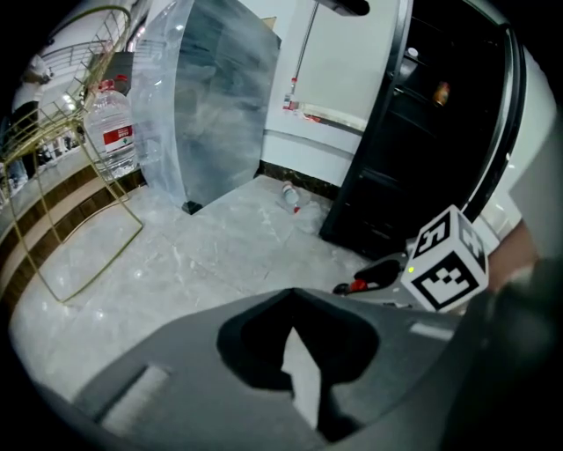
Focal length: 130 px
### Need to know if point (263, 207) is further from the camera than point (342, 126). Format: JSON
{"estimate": false}

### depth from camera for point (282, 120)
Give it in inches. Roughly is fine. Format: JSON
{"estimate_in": 26}

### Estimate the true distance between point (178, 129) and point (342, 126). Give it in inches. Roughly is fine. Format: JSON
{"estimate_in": 38}

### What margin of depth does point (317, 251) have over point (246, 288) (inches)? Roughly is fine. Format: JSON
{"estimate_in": 6}

